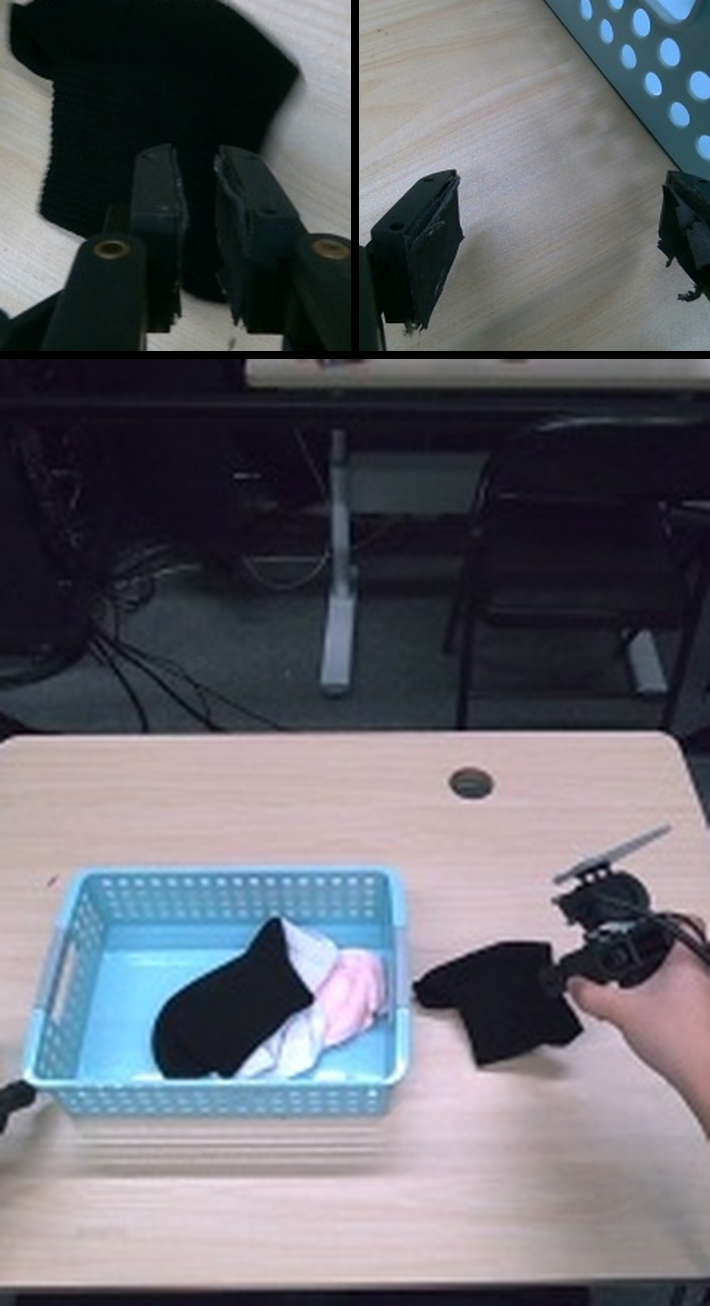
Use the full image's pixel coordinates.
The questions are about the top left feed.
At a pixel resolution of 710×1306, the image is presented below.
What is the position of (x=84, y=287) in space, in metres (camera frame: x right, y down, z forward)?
(-0.013, 0.016, 0.062)

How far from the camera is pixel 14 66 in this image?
0.658 ft

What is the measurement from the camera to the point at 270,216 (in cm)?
7.5

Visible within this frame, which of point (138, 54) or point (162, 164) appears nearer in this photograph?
point (162, 164)

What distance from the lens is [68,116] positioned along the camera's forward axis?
0.193 m

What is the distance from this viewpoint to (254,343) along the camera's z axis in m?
0.182

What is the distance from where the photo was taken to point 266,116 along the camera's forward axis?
18.8cm

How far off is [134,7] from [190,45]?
0.032 metres

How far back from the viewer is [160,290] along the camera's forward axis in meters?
0.078

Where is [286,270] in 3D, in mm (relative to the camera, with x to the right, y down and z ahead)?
(19, 16, 76)

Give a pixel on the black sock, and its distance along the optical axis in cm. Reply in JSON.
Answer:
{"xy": [154, 95], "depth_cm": 18.7}

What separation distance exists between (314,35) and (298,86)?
25mm

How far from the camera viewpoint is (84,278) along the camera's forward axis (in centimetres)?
6.4

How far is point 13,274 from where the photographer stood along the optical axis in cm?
19.3

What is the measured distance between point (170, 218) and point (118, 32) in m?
0.140

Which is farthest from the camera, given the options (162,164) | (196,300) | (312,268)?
(196,300)

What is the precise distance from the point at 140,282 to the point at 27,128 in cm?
15.3
